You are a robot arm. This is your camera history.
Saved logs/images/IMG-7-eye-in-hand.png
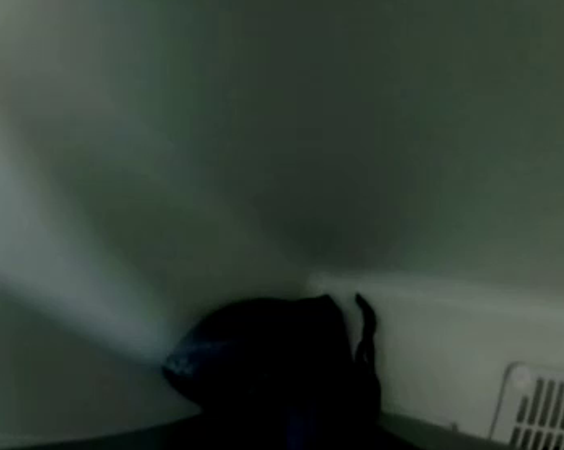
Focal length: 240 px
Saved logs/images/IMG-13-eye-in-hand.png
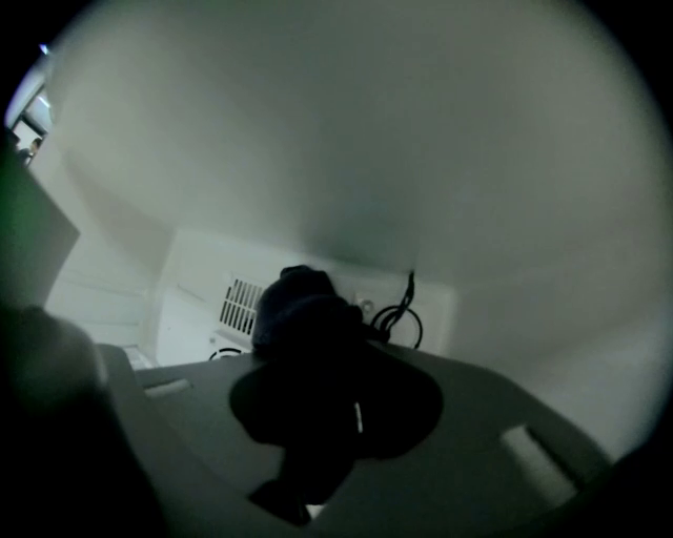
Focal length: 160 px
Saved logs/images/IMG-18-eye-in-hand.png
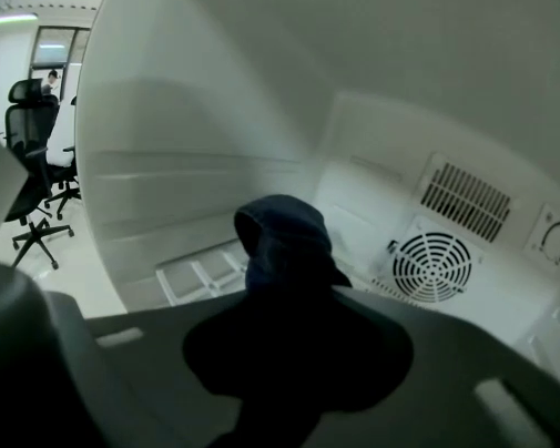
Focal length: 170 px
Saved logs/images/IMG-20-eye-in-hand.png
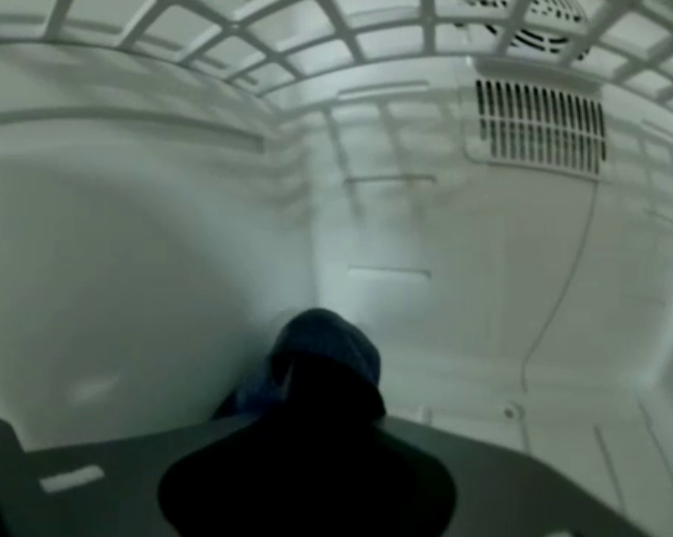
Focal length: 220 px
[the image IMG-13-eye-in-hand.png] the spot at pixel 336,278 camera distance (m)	0.133
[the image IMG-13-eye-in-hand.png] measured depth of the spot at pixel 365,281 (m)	0.131
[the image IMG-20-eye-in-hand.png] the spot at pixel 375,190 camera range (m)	0.141
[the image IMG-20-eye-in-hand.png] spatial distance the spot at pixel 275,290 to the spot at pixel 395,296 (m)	0.083
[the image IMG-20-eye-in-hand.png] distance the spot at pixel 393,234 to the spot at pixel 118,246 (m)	0.144
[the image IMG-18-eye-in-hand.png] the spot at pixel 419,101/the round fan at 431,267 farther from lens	round fan at 431,267
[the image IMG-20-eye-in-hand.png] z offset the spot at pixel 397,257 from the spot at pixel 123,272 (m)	0.091
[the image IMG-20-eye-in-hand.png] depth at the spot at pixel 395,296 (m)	0.157
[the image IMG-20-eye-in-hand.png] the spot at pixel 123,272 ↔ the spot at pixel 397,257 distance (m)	0.147
